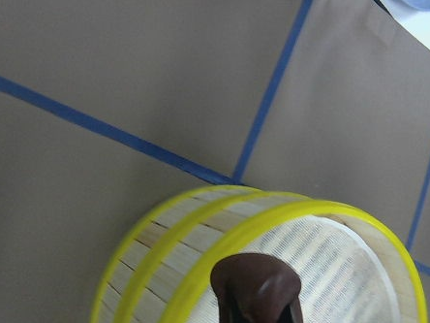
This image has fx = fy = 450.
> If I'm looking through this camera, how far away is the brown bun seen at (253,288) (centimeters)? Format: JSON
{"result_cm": 14.7}
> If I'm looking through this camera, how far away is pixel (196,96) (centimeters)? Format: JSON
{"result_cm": 37.4}
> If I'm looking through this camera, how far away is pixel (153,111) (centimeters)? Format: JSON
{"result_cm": 35.7}
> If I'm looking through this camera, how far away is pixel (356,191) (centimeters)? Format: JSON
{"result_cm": 46.1}
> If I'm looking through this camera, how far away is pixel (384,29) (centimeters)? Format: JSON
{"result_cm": 47.6}
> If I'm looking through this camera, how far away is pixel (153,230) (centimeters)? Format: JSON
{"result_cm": 32.9}
